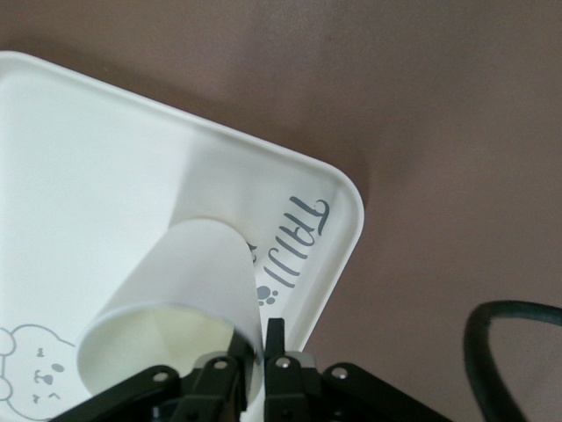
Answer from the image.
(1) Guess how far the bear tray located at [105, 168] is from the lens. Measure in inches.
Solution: 7.6
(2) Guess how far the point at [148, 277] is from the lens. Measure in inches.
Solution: 5.5
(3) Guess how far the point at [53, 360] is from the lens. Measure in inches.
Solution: 10.2
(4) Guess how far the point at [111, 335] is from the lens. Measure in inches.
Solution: 5.9
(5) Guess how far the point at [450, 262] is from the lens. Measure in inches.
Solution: 8.1
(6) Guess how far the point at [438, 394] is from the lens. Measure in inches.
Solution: 9.7
